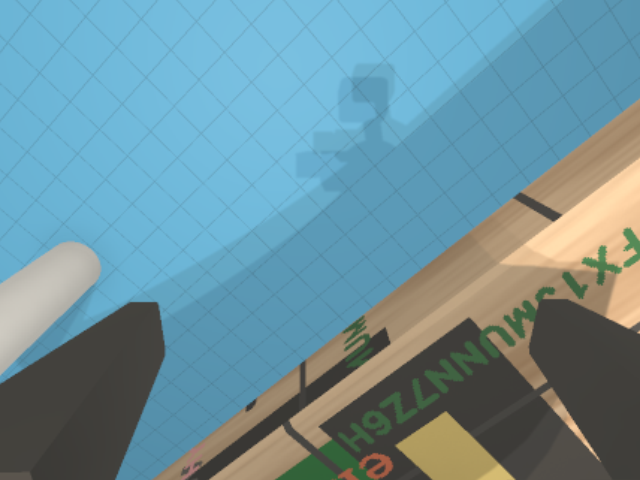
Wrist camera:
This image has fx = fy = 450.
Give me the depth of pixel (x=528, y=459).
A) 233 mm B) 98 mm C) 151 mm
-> C
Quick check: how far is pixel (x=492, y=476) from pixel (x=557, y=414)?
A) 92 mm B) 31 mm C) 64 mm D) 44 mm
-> B
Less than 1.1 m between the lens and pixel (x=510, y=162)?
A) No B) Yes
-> B
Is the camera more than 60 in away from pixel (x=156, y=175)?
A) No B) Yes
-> A
